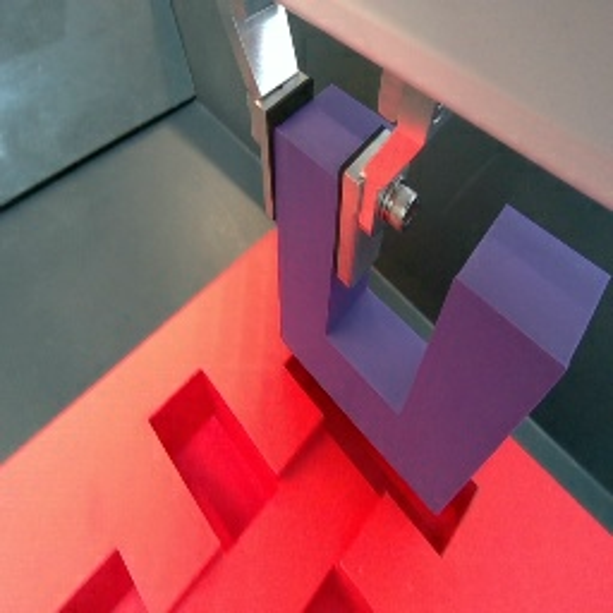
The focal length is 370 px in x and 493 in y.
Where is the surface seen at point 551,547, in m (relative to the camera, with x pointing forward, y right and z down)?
(0.170, 0.116, 0.083)

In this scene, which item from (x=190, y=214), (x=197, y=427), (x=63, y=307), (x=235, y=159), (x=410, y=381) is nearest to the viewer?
(x=410, y=381)

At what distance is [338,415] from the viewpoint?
207 mm

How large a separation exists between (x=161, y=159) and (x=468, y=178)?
0.921ft

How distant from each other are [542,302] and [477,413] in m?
0.033

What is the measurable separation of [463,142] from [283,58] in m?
0.160

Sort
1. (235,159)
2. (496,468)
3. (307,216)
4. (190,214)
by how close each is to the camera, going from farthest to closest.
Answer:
(235,159), (190,214), (496,468), (307,216)

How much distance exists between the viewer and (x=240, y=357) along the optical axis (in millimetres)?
210

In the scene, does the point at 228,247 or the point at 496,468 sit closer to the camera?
the point at 496,468

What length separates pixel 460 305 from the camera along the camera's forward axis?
103 millimetres

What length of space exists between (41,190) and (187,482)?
10.34 inches

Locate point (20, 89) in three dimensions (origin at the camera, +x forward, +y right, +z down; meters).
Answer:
(0.333, -0.251, -0.146)

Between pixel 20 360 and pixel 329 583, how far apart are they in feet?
0.782

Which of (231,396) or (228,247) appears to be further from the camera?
(228,247)

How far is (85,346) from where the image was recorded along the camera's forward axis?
27.0cm

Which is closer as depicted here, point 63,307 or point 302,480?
point 302,480

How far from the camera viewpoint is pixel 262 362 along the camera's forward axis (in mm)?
210

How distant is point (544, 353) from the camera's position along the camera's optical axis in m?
0.090

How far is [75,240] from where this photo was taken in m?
0.316

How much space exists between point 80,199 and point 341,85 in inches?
9.63

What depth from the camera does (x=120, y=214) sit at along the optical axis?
1.090ft

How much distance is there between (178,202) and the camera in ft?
1.121

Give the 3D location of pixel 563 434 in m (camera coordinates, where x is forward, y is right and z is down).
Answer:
(0.245, 0.175, 0.064)
